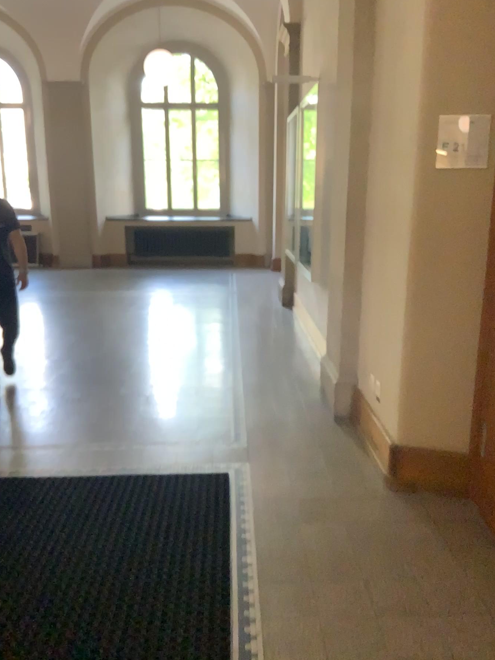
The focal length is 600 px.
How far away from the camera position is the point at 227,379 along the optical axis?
452 centimetres

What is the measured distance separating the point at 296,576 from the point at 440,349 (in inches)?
47.7

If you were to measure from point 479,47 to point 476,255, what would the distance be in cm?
85

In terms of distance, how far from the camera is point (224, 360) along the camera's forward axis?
16.3ft

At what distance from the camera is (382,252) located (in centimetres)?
311

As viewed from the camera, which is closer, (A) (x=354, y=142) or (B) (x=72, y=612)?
(B) (x=72, y=612)

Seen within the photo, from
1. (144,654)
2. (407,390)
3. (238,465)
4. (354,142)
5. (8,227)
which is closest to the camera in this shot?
(144,654)

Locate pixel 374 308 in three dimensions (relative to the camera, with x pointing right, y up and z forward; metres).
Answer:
(0.69, 0.12, 3.22)

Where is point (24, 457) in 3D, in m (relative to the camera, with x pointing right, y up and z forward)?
(-1.22, -0.70, 3.28)

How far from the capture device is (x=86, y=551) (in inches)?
95.7

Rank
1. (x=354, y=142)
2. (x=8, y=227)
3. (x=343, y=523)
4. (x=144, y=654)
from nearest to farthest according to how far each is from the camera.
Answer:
1. (x=144, y=654)
2. (x=343, y=523)
3. (x=354, y=142)
4. (x=8, y=227)

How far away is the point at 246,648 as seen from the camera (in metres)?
1.91

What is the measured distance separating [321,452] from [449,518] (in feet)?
2.79

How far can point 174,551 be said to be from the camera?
2.43m

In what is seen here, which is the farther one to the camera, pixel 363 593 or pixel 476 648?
pixel 363 593

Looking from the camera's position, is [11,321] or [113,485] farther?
[11,321]

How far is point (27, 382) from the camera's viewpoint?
4.47m

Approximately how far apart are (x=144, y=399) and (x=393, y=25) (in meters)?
2.73

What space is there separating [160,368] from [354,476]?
216cm

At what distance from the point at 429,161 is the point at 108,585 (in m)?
2.18

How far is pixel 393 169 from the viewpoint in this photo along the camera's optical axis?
9.55 ft

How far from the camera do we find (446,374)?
2779 millimetres

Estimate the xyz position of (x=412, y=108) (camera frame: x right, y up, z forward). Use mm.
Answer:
(740, 990, 2662)
